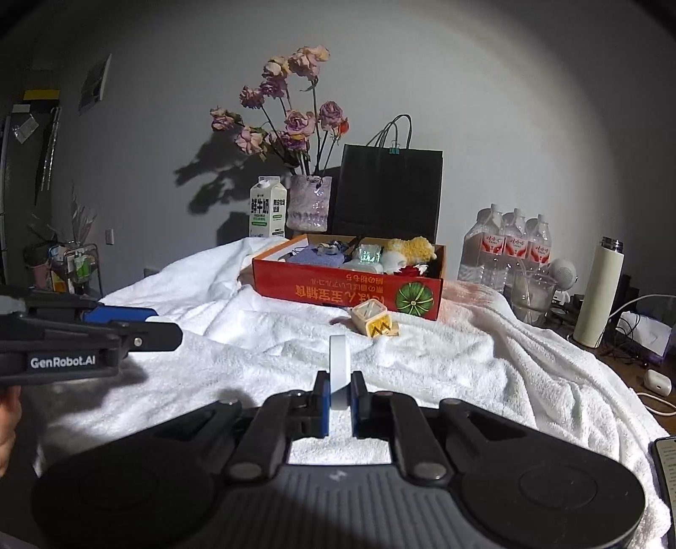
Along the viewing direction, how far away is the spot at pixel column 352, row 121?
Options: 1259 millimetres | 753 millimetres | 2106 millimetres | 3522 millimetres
753 millimetres
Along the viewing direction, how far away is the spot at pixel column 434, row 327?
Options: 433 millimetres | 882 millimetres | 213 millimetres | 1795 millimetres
433 millimetres
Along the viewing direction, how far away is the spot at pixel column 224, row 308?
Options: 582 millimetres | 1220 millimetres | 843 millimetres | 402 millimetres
402 millimetres
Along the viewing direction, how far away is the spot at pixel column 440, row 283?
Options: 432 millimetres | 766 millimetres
432 millimetres
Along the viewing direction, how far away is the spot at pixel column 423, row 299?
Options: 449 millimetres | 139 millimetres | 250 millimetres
449 millimetres
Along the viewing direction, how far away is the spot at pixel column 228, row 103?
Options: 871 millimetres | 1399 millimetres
871 millimetres
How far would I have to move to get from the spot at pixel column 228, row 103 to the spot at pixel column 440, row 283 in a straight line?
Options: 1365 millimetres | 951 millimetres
951 millimetres
